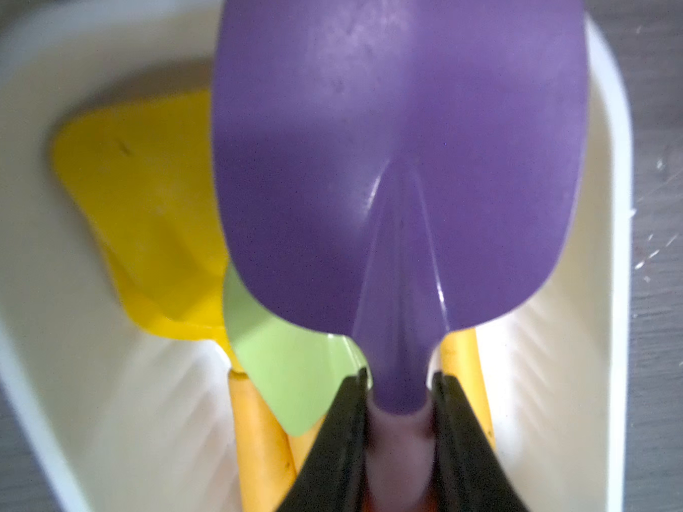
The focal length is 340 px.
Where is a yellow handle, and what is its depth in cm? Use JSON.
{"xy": [265, 461], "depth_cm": 13.5}
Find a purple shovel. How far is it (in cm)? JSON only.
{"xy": [400, 77], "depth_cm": 6.1}
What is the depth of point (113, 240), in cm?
9.8
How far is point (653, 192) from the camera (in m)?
0.17
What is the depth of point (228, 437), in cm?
15.6
